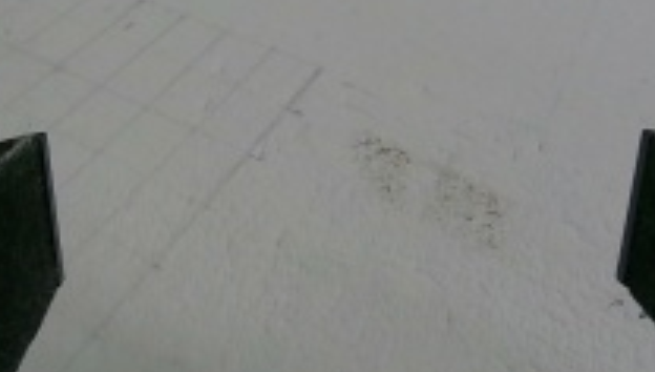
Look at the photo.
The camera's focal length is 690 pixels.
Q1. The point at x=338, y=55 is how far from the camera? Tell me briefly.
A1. The depth is 243 mm.

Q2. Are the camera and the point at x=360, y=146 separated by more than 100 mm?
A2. Yes

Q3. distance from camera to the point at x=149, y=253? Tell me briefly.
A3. Its depth is about 181 mm.

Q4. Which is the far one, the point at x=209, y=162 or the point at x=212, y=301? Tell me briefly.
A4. Probably the point at x=209, y=162.

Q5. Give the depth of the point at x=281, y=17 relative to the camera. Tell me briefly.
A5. It's about 256 mm away.

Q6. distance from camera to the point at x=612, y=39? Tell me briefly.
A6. Maybe 261 mm.

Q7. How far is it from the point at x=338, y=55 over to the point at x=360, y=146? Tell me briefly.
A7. Around 45 mm.

